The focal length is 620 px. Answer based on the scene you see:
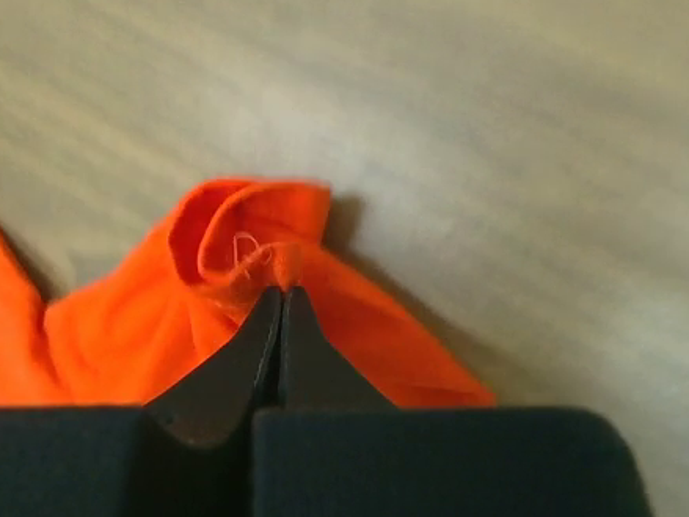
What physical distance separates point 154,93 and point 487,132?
110mm

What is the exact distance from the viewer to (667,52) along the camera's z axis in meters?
0.152

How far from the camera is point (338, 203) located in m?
0.180

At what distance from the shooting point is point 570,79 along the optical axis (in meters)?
0.159

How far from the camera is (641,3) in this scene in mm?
153

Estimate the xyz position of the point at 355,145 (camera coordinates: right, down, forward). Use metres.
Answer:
(0.003, -0.033, 0.178)

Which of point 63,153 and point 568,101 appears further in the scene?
point 63,153

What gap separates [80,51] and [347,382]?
0.179m

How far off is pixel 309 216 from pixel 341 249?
0.015m

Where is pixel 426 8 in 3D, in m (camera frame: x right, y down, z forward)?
(0.023, -0.070, 0.171)

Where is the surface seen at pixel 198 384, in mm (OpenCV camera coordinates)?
(-21, 18, 89)

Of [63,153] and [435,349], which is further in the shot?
[63,153]

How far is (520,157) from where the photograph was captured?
16.3 cm

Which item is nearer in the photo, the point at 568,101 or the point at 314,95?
the point at 568,101

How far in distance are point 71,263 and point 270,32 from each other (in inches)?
4.16

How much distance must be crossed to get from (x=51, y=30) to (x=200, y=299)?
0.416 ft

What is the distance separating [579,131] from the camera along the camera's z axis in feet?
0.521

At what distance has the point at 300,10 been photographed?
7.22 inches

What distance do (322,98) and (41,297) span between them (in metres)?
0.125

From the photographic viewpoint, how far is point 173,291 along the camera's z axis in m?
0.187

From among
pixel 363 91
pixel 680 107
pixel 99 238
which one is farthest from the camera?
pixel 99 238

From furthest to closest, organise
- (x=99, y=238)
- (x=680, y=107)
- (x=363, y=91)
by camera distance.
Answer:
(x=99, y=238) → (x=363, y=91) → (x=680, y=107)

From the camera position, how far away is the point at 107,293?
0.643 ft
